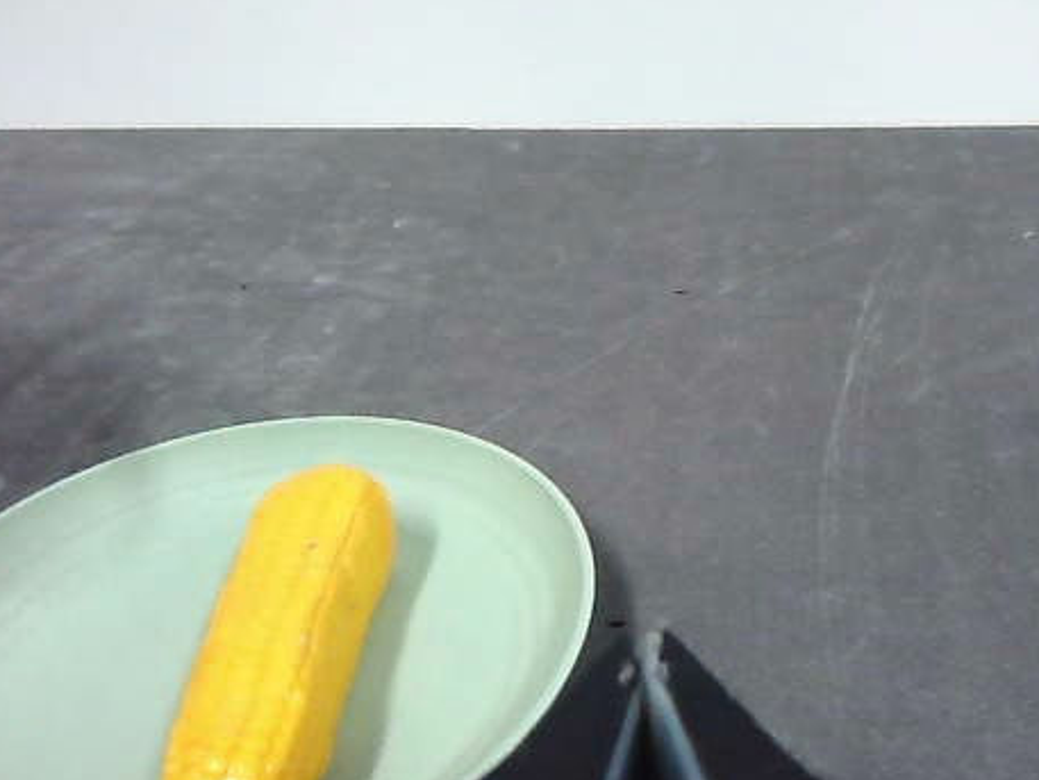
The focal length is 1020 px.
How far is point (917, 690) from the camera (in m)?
0.29
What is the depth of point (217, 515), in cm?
35.3
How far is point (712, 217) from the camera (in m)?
0.60
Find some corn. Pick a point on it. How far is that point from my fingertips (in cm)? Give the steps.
Where the fingertips would meet: at (644, 658), depth ~ 13.4 cm
Corn: at (283, 651), depth ~ 25.3 cm
Forward = object depth - fingertip depth = 25.3 - 13.4 = 11.9 cm
Right of the fingertips ~ -8.9 cm
Down from the fingertips ~ 2.1 cm
Straight-line distance = sqrt(forward**2 + right**2 + down**2) = sqrt(11.9**2 + (-8.9)**2 + 2.1**2) = 15.0 cm
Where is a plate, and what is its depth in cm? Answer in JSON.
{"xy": [494, 578], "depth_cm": 32.4}
